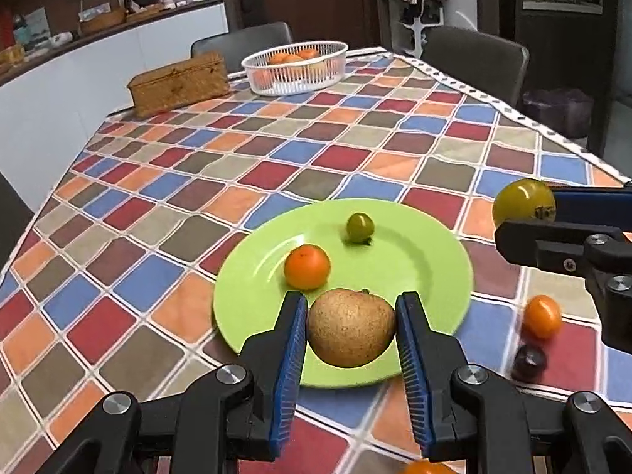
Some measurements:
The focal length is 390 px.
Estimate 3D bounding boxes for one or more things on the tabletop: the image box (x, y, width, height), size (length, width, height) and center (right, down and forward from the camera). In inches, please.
- black olive: [511, 343, 36, 40]; [1.0, 0.9, 0.8]; [5.8, 3.8, 9.2] in

